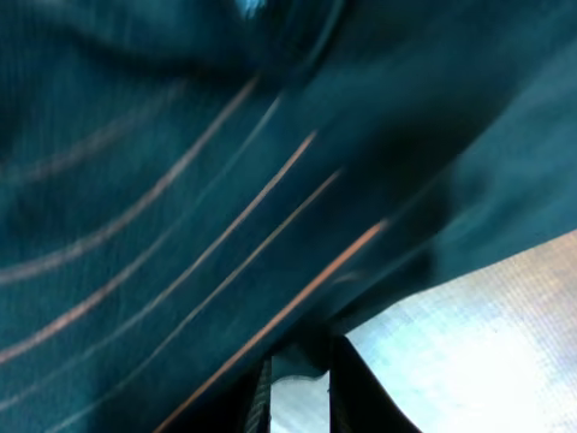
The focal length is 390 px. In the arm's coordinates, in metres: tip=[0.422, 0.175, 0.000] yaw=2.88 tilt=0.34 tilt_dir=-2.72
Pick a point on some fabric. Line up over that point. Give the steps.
Fabric: pixel (180, 215)
Where the gripper would land: (290, 335)
Error right in the image ≈ -0.027 m
Error up in the image ≈ 0.033 m
Image right, in the arm's axes = (cos(yaw), sin(yaw)) = (cos(2.88), sin(2.88)) = (-0.966, 0.259)
Image up, in the arm's axes = (-sin(yaw), cos(yaw)) = (-0.259, -0.966)
Move = error right * image right + error up * image up = -0.027 * (-0.966, 0.259) + 0.033 * (-0.259, -0.966) = (0.018, -0.039) m
New position = tip + move = (0.422, 0.175) + (0.018, -0.039) = (0.440, 0.136) m
Length of the move = sqrt(0.018^2 + (-0.039)^2) = 0.043 m
Lined up already (within 0.02 m)? 0.043 >= 0.02, so no
